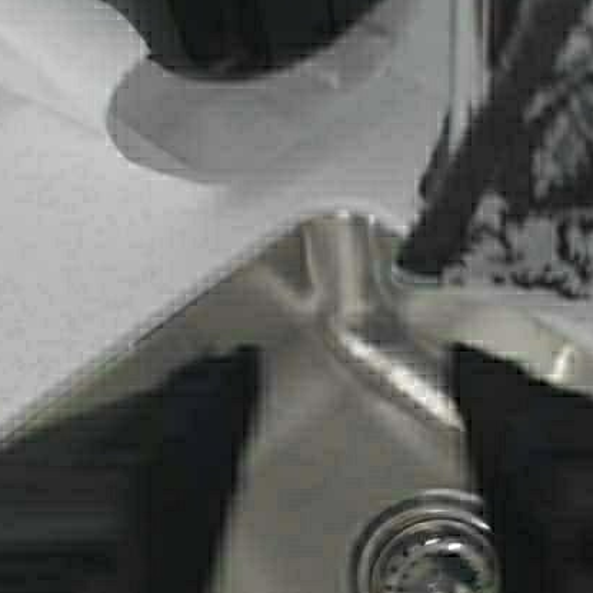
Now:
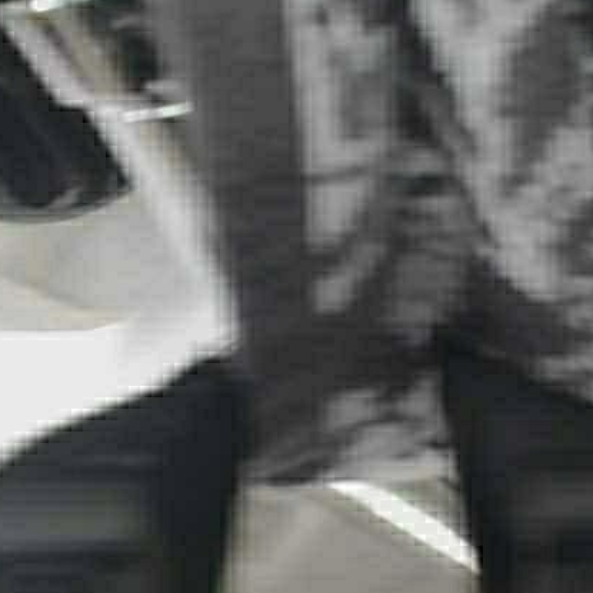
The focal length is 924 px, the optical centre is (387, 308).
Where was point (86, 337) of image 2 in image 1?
[217, 185]
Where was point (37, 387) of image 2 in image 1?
[174, 215]
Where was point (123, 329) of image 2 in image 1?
[249, 184]
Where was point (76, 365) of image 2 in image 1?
[207, 203]
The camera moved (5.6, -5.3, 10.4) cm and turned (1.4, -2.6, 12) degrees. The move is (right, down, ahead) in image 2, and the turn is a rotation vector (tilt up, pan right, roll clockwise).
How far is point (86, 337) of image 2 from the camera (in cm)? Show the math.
Match in image 1: (217, 185)
Lens distortion: small
With the camera's turn undone = (217, 185) rotated by (-1.4, 2.6, -12) degrees = (241, 242)
Shift in x = 241 - 86 = 155 px
Pixels from centre = 241 - 387 = -146 px
Depth = (focal length × move right - pixels from centre × move ahead) / shift = (924 × 5.6 - (-146) × 10.4) / 155 = (5174.4 - (-1518.4)) / 155 = 6692.8 / 155 = 43.2 cm
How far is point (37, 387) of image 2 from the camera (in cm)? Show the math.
Match in image 1: (174, 215)
Lens distortion: small
With the camera's turn undone = (174, 215) rotated by (-1.4, 2.6, -12) degrees = (206, 280)
Shift in x = 206 - 37 = 169 px
Pixels from centre = 206 - 387 = -181 px
Depth = (focal length × move right - pixels from centre × move ahead) / shift = (924 × 5.6 - (-181) × 10.4) / 169 = (5174.4 - (-1882.4)) / 169 = 7056.8 / 169 = 41.8 cm
